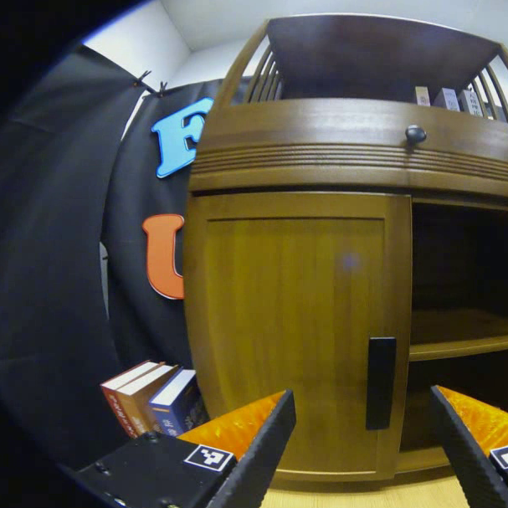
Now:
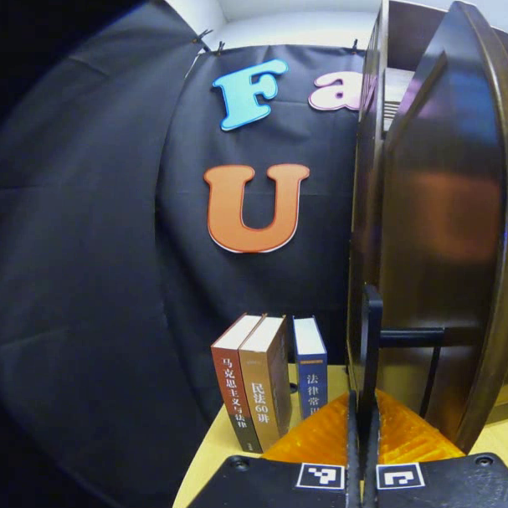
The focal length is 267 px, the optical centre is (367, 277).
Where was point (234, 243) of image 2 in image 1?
[169, 289]
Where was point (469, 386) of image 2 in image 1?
on the gripper
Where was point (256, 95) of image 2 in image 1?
[186, 139]
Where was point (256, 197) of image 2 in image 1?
[184, 245]
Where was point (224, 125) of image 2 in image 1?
[159, 173]
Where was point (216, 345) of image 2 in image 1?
[104, 384]
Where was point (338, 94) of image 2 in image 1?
hidden
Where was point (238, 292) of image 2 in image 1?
[175, 335]
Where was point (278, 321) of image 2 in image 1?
[166, 370]
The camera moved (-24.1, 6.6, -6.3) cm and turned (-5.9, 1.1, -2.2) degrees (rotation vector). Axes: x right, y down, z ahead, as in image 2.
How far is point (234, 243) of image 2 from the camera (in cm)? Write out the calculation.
Same point in image 1: (169, 289)
Lens distortion: too large to triangulate
Estimated depth ≈ 71.8 cm
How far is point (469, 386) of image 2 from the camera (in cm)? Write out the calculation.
Same point in image 1: it moves with the camera, so can't triangulate
Estimated depth ≈ 10.5 cm
